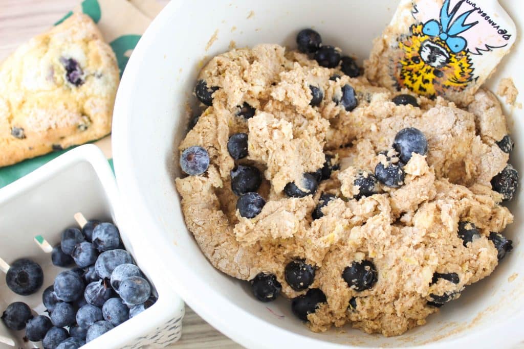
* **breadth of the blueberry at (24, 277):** 1.8 cm
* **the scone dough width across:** 13.8 cm
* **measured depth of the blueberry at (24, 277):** 34.5 cm
